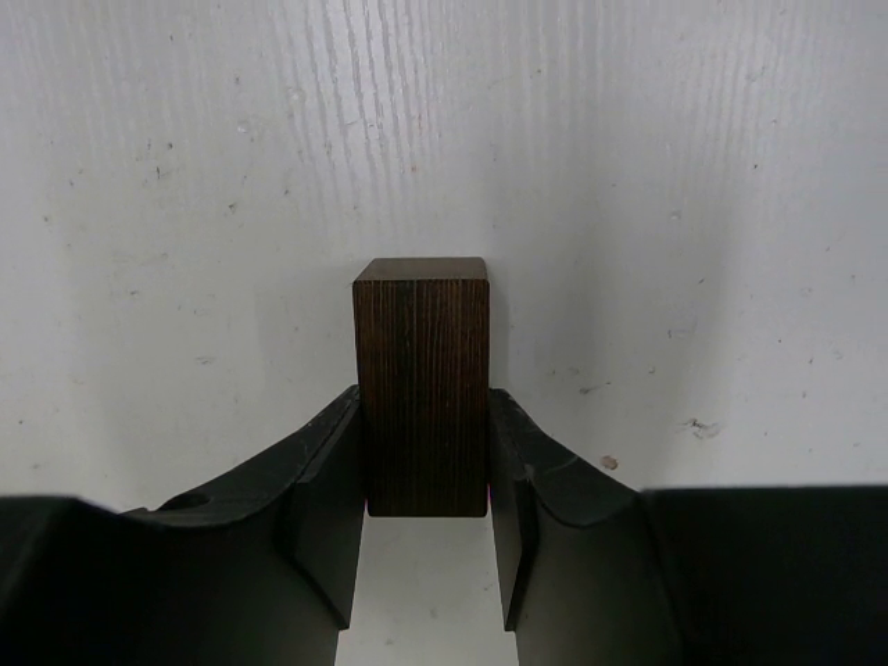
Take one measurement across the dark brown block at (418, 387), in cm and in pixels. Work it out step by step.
Physical size ≈ 3.0 cm
Edge pixels: (360, 387), (487, 387)
Size in the image = 487 − 360 = 127 px
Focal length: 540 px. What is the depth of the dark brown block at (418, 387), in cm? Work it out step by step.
Distance from the camera = focal length × physical size / size in the image = 540 × 3.0 / 127 = 12.8 cm
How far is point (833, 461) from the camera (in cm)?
15.6
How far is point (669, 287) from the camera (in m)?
0.142
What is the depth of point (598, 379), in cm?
15.1
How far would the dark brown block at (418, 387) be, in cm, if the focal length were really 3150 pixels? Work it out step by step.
Distance from the camera = focal length × physical size / size in the image = 3150 × 3.0 / 127 = 74.4 cm
